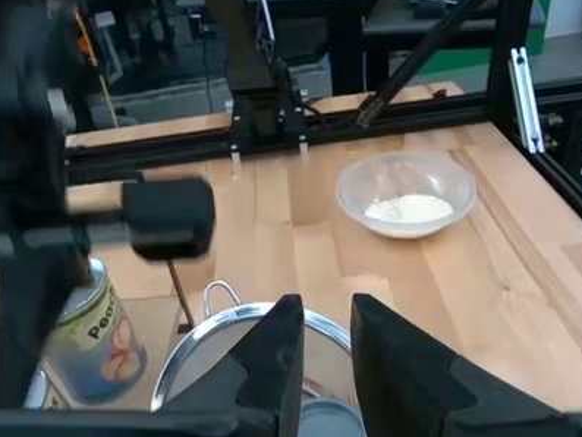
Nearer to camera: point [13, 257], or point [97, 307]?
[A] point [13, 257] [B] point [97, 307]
A
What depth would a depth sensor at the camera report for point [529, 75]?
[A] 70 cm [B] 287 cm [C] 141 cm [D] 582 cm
A
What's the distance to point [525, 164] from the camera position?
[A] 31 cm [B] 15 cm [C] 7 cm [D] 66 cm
D
